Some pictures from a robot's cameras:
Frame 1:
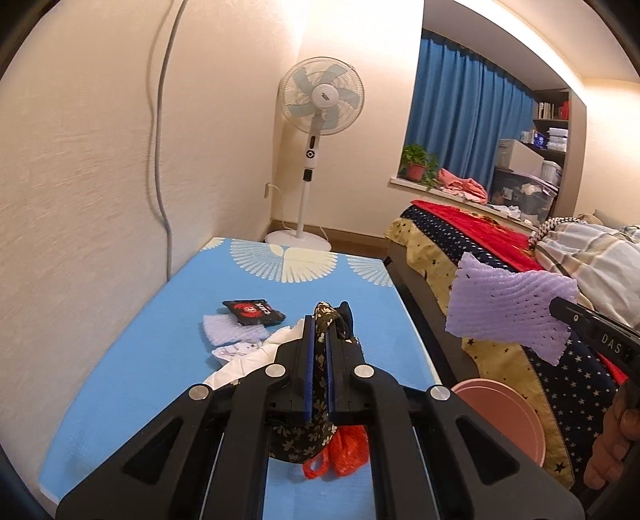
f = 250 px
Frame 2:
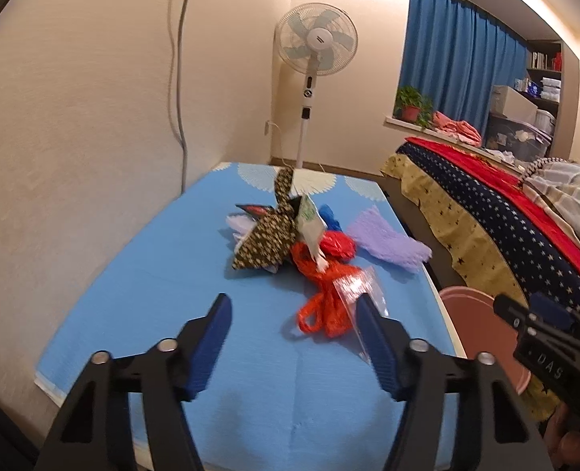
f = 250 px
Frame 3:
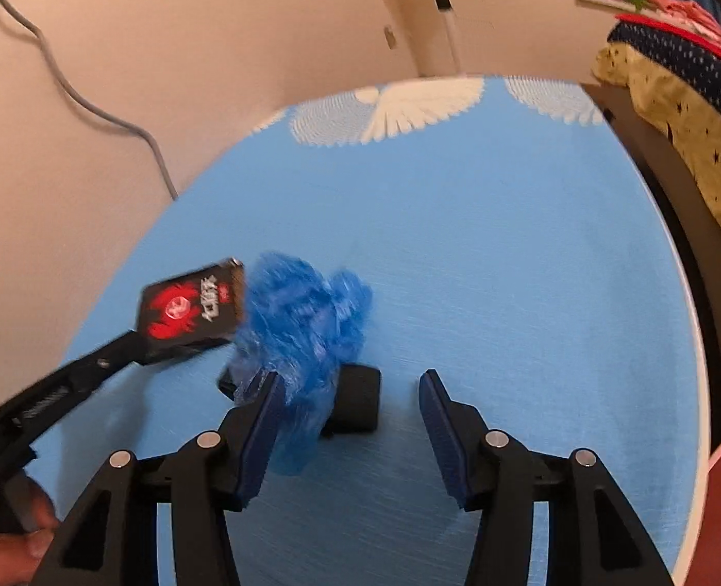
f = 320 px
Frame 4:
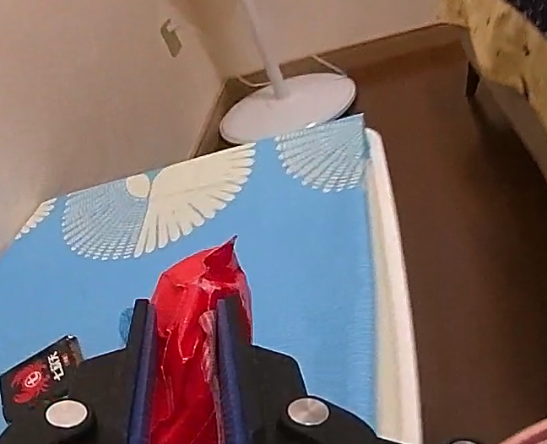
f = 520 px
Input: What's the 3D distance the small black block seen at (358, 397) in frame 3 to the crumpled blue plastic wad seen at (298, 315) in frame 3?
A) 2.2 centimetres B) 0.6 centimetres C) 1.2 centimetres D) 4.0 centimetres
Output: D
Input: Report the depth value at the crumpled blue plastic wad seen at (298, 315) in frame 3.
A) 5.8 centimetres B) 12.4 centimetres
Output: B
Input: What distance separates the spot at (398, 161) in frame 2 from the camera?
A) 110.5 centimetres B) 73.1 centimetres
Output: A
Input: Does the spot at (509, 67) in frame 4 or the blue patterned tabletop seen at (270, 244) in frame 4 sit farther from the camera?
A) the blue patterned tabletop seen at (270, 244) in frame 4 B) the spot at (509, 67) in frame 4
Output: B
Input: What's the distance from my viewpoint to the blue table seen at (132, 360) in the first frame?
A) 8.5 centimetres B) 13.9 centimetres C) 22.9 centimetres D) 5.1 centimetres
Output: C
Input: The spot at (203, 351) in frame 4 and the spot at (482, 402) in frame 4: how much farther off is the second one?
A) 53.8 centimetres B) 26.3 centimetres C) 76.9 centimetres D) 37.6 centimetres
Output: A
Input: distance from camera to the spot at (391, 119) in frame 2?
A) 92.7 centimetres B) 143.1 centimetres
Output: B
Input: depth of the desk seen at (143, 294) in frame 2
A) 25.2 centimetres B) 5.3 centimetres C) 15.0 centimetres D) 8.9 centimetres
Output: A
